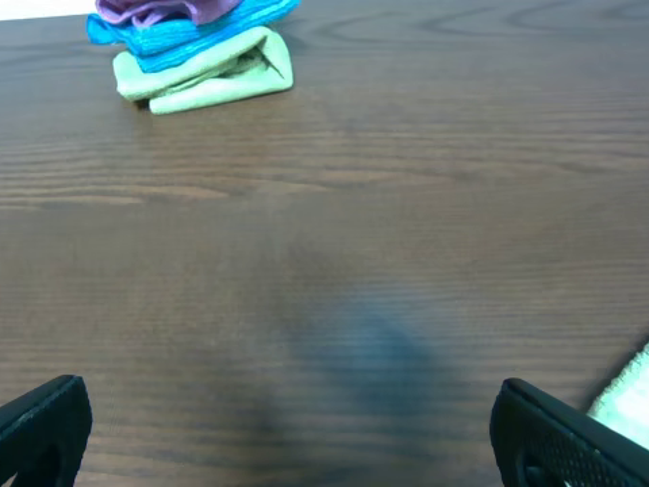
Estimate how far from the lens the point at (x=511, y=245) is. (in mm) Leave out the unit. 284
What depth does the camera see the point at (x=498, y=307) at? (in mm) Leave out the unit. 254
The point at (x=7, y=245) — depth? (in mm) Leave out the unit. 280
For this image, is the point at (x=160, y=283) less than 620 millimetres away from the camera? Yes
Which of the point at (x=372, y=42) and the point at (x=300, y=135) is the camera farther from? point at (x=372, y=42)
